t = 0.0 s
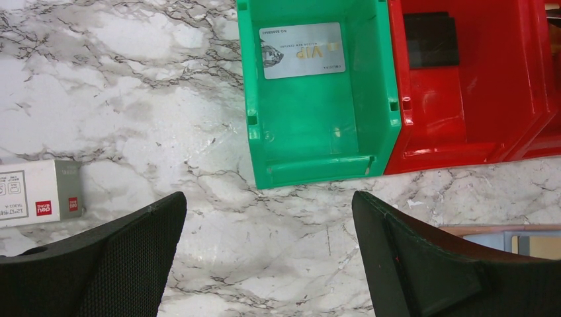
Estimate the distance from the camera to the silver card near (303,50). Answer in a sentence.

The camera is 30.0 centimetres from the silver card near (303,50).

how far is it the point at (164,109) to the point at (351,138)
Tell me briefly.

19.6 centimetres

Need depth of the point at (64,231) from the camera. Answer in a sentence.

I'd say 28.2 centimetres.

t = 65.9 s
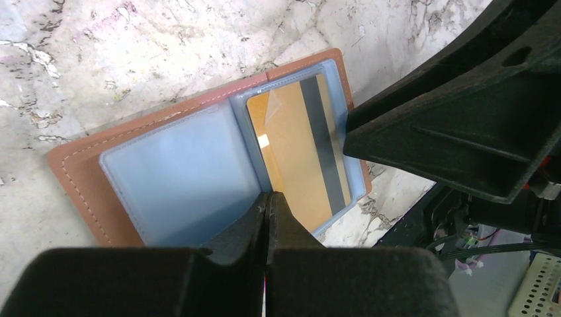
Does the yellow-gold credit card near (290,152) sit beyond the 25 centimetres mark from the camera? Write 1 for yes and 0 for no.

0

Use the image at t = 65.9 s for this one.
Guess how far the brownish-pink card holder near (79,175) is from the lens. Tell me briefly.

Around 10.4 centimetres.

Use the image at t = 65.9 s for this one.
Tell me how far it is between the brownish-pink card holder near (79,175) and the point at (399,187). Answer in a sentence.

They're about 23.2 centimetres apart.

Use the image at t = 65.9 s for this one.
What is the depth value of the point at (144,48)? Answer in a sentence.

It's 11.6 centimetres away.

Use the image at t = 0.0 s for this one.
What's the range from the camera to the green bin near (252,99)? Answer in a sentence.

The depth is 21.2 centimetres.

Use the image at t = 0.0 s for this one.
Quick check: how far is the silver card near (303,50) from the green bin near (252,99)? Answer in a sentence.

I'd say 12.2 centimetres.

